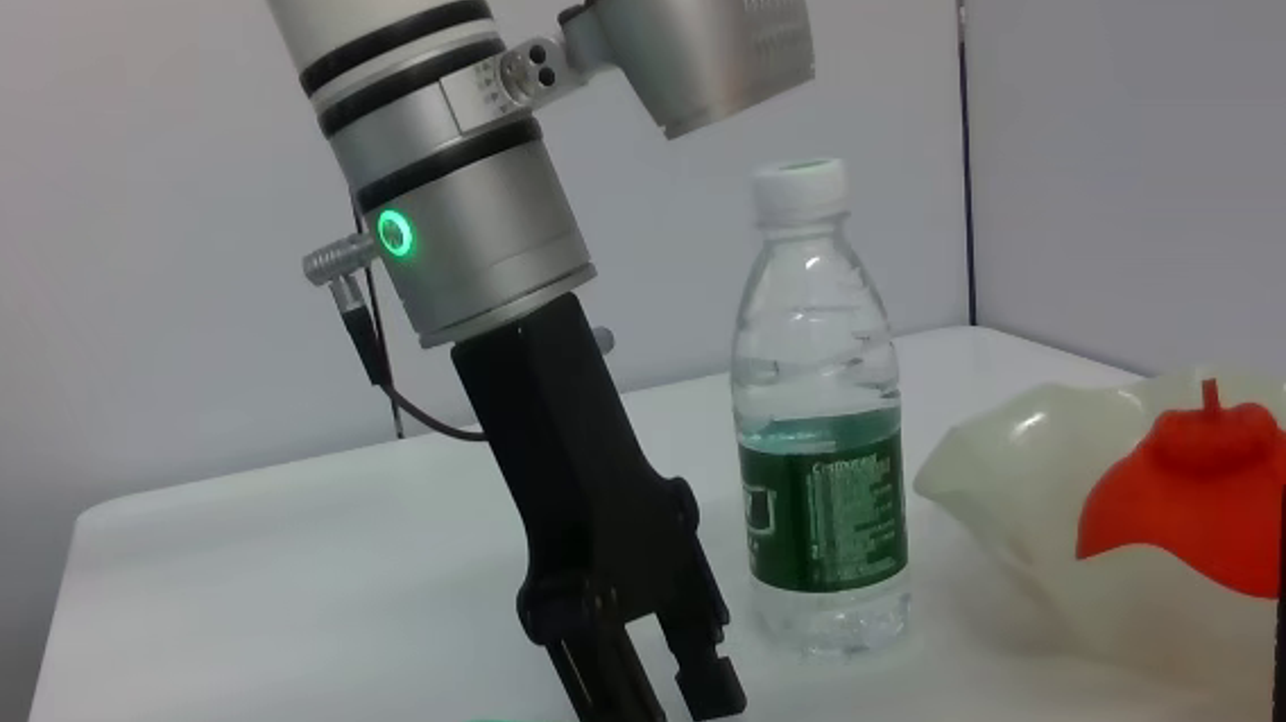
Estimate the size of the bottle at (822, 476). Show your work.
Real size ≈ 17.6 cm
Endpoints: (798, 165), (836, 652)
Size in pixels = √((836 - 798)² + (652 - 165)²) = 488 px
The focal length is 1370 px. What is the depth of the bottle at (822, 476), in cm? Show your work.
Depth = focal length · real size / size in pixels = 1370 · 17.6 / 488 = 49.4 cm
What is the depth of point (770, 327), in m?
0.478
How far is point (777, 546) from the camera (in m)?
0.499
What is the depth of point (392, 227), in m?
0.370
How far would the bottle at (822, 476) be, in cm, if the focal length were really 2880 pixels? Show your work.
Depth = focal length · real size / size in pixels = 2880 · 17.6 / 488 = 103.9 cm
